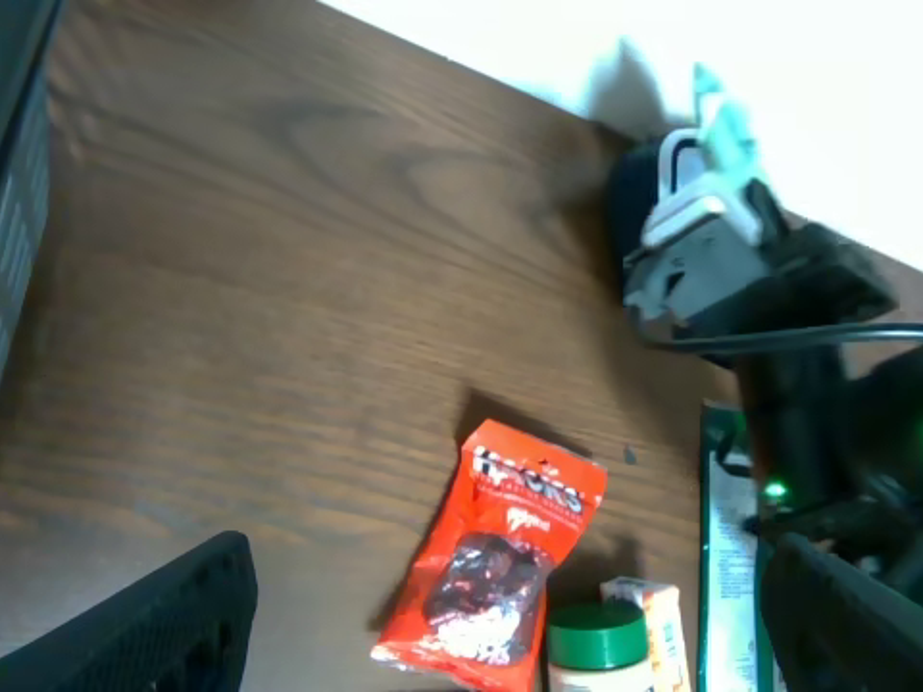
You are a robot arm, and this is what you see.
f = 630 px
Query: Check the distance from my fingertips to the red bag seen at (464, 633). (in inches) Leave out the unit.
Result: 12.1
